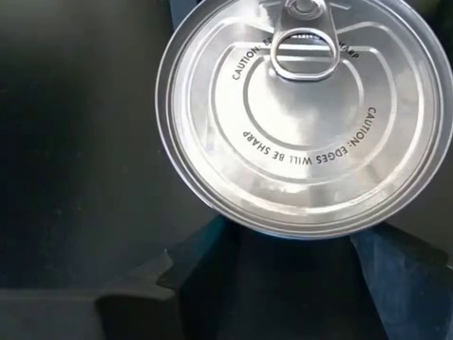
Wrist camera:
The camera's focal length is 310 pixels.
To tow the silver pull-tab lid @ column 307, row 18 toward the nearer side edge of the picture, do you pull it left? No
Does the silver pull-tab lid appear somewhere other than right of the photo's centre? No
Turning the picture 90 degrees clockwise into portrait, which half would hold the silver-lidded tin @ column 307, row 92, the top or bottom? Bottom
